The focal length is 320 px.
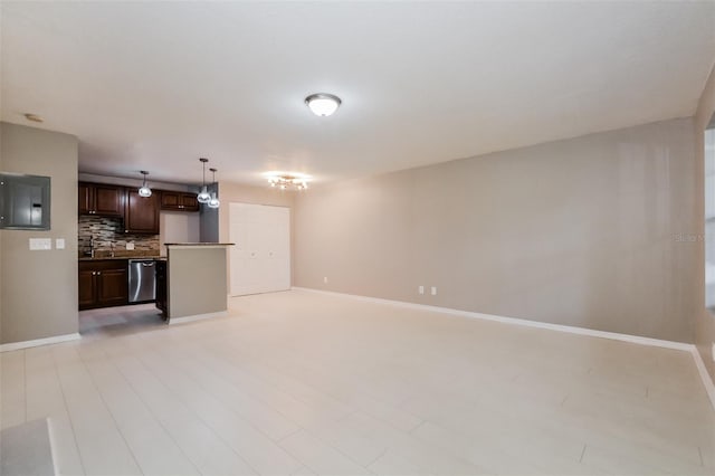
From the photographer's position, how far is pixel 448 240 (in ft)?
17.7

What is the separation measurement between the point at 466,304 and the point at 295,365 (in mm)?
3155

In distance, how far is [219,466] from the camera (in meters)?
1.70

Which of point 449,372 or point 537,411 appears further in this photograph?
point 449,372

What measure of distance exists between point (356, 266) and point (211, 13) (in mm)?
5294

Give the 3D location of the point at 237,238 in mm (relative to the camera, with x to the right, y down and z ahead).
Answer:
(-2732, 13, 7270)

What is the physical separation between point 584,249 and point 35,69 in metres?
5.86

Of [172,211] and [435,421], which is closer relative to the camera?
[435,421]

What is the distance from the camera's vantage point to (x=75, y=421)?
2.14 meters

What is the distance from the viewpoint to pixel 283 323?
475 cm

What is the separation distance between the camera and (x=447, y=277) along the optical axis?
5402 mm

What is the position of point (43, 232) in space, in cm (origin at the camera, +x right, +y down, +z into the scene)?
(-373, -6, 379)

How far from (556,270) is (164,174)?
277 inches

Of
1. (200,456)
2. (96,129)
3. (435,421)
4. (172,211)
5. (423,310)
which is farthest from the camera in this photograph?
(172,211)

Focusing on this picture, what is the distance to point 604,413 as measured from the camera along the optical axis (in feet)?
7.32

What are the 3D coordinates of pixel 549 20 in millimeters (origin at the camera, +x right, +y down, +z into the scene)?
(1189, -1348, 1982)

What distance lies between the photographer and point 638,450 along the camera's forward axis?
1842 mm

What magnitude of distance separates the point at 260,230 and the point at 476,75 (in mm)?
6139

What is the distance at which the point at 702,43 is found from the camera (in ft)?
7.22

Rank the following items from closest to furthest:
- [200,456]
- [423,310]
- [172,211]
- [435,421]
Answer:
[200,456], [435,421], [423,310], [172,211]

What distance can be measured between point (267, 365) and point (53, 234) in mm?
3172

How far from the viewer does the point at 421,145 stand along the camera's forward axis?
179 inches

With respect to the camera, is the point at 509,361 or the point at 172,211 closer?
the point at 509,361
